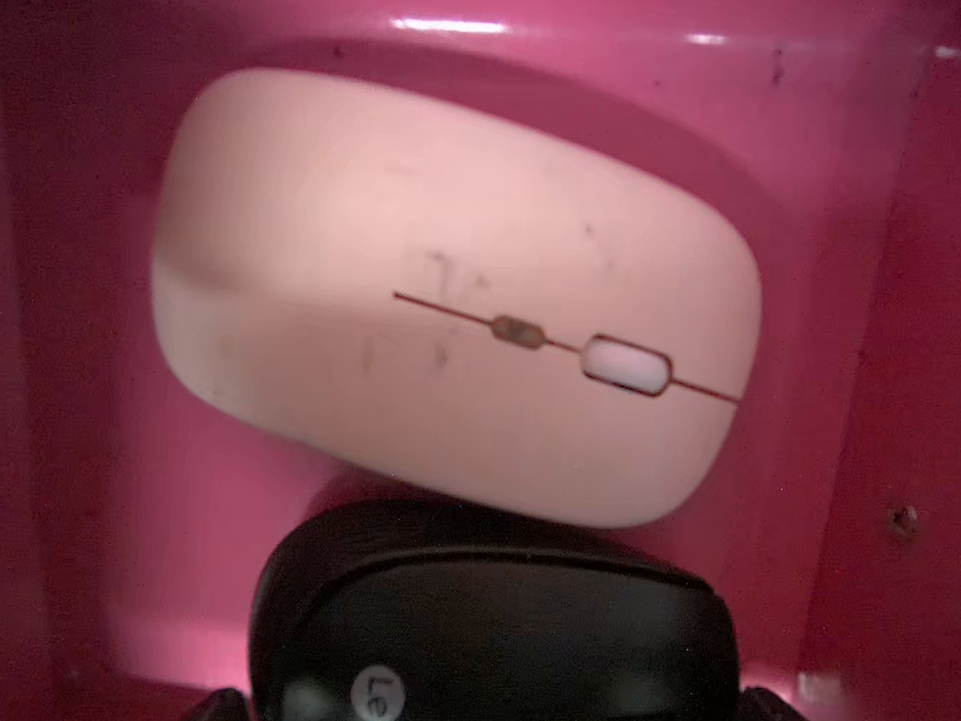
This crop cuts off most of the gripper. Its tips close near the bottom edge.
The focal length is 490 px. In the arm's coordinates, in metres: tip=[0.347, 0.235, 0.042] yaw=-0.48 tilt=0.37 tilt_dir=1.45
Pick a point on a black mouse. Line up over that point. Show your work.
Black mouse: pixel (494, 670)
Going straight down, the gripper lands at: (488, 711)
Gap right in the image ≈ 0.002 m
Gap up in the image ≈ 0.015 m
Image right, in the arm's axes = (cos(yaw), sin(yaw)) = (cos(-0.48), sin(-0.48)) = (0.887, -0.462)
Image up, in the arm's axes = (-sin(yaw), cos(yaw)) = (0.462, 0.887)
Move = gap right * image right + gap up * image up = 0.002 * (0.887, -0.462) + 0.015 * (0.462, 0.887) = (0.009, 0.012) m
New position = tip + move = (0.347, 0.235) + (0.009, 0.012) = (0.356, 0.247) m
Length of the move = sqrt(0.009^2 + 0.012^2) = 0.015 m
Lined up before the move (within 0.02 m)? 0.015 < 0.02, so yes
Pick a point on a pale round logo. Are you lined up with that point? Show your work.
Pale round logo: pixel (379, 690)
Going straight down, the gripper lands at: (488, 711)
Gap right in the image ≈ -0.016 m
Gap up in the image ≈ 0.012 m
Image right, in the arm's axes = (cos(yaw), sin(yaw)) = (cos(-0.48), sin(-0.48)) = (0.887, -0.462)
Image up, in the arm's axes = (-sin(yaw), cos(yaw)) = (0.462, 0.887)
Move = gap right * image right + gap up * image up = -0.016 * (0.887, -0.462) + 0.012 * (0.462, 0.887) = (-0.009, 0.018) m
New position = tip + move = (0.347, 0.235) + (-0.009, 0.018) = (0.338, 0.253) m
Length of the move = sqrt((-0.009)^2 + 0.018^2) = 0.02012 m
Lined up (within 0.02 m)? 0.02012 >= 0.02, so no
